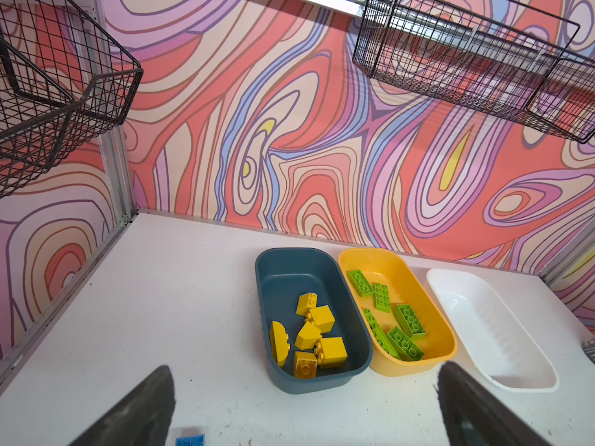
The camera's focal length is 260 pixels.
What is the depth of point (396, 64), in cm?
50.9
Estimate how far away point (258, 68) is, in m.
0.504
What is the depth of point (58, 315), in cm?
41.1
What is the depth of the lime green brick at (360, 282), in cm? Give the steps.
Real size ≈ 6.1 cm
Edge pixels: (353, 270), (368, 295)
Size in the image = √((368 − 353)² + (295 − 270)²) = 29 px
Distance = focal length × real size ÷ size in the image = 260 × 6.1 ÷ 29 = 54.7 cm
